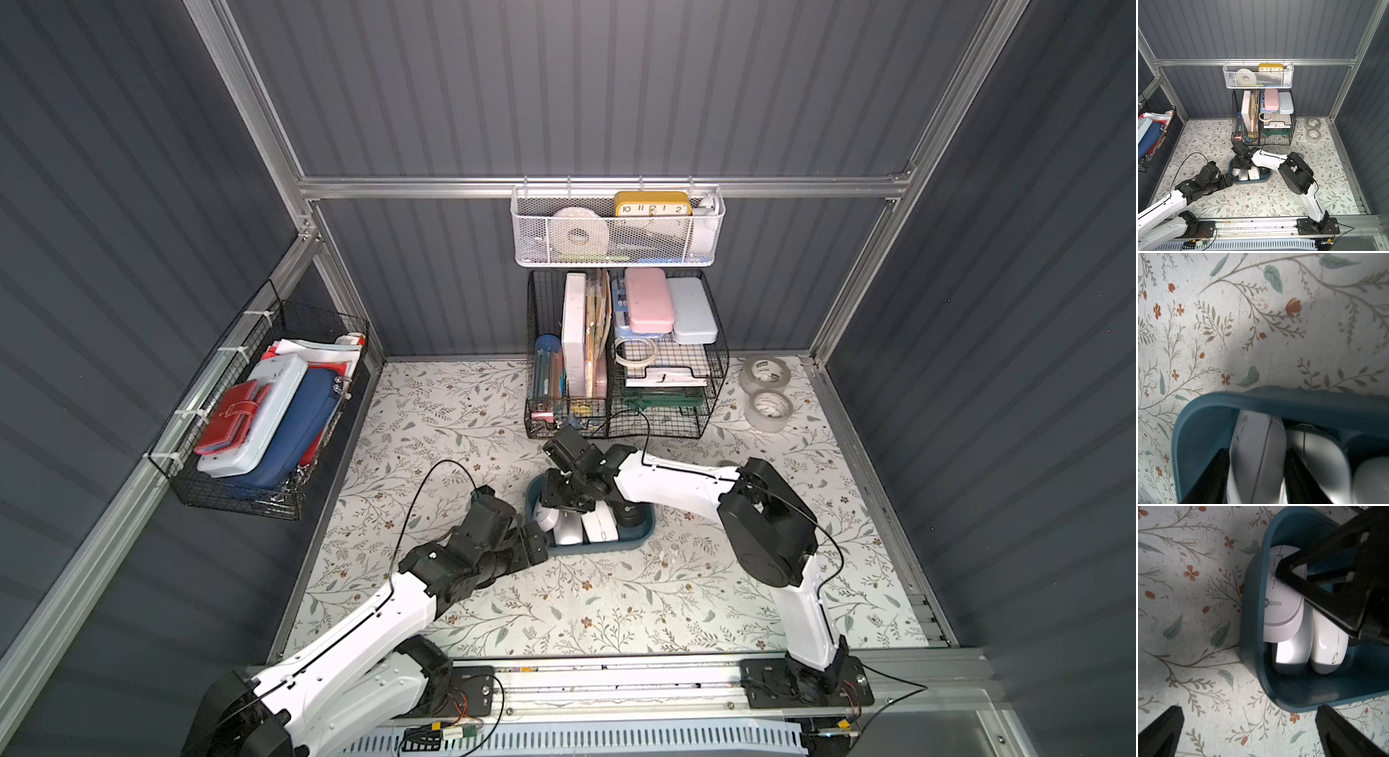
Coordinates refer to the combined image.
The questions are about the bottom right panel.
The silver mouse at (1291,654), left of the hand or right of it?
right
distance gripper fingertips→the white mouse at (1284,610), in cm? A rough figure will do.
around 8 centimeters
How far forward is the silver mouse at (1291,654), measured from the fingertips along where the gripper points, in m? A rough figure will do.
around 0.07 meters
